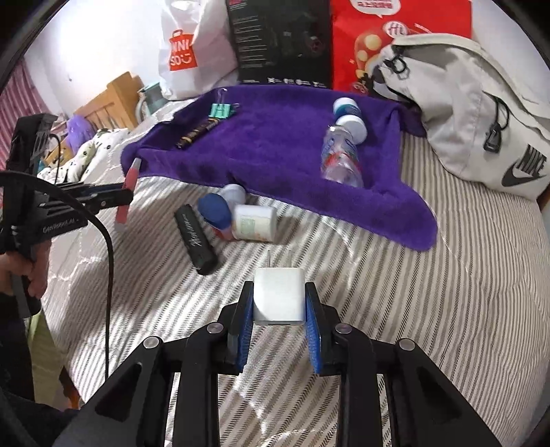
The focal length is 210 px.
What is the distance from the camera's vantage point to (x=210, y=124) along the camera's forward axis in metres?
0.284

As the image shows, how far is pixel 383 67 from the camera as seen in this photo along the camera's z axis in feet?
0.670

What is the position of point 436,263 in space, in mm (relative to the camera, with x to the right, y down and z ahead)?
(136, 26, 146)

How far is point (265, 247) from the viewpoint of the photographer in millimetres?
175

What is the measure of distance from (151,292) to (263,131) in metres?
0.236

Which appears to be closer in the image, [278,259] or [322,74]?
[278,259]

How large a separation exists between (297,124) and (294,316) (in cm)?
25.3

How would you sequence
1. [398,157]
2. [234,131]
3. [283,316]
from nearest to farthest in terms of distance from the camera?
[283,316], [398,157], [234,131]

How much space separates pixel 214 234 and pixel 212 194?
39mm

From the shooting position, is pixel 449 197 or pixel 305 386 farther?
pixel 449 197

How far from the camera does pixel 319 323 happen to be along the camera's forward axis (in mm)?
78

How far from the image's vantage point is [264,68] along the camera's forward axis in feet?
1.108

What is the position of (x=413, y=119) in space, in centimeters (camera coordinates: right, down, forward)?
(18.8, -16.0, 22.1)

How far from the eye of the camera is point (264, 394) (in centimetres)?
11.3

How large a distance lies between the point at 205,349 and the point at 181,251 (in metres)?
0.141

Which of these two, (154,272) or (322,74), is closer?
(154,272)

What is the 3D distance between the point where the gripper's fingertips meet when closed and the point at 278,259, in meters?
0.042

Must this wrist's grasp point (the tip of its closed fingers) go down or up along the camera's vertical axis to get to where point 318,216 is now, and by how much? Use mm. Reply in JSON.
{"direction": "up", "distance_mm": 52}

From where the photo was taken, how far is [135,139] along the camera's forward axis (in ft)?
1.157

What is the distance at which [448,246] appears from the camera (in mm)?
153

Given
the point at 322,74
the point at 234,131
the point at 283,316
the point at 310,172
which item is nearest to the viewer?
the point at 283,316

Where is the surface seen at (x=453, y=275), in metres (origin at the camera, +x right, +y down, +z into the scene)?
(0.153, 0.036, 0.137)

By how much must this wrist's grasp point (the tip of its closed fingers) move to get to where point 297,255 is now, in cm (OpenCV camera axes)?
(1.3, -1.9, 3.9)

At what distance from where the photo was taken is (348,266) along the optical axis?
0.157 meters

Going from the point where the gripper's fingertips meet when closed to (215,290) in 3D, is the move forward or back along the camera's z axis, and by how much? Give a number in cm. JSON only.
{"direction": "forward", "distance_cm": 3.0}

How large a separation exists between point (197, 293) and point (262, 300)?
0.277 ft

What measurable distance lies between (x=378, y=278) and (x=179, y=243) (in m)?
0.178
